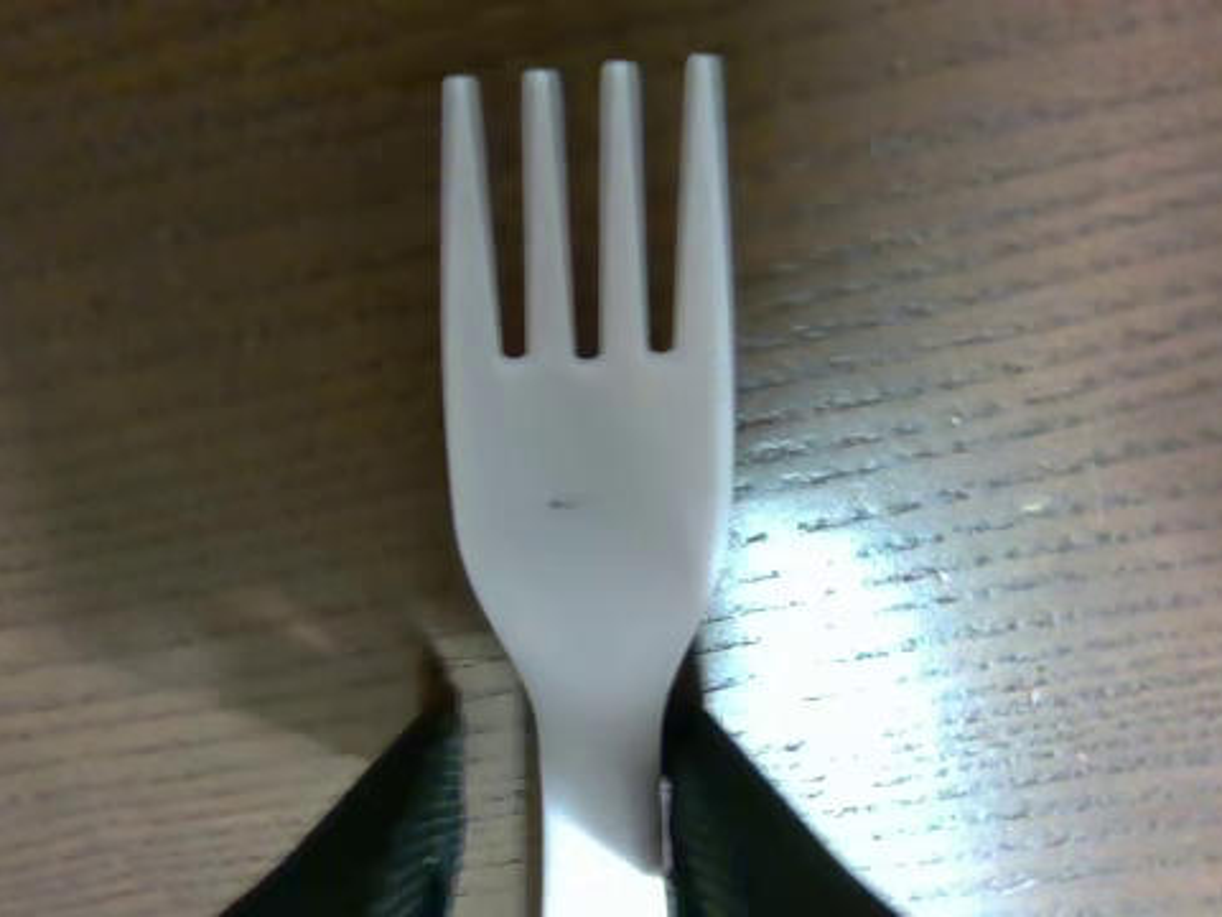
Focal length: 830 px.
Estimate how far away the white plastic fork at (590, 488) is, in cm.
7.9
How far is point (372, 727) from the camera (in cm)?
9.3
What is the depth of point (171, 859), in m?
0.102
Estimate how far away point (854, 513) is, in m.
0.082
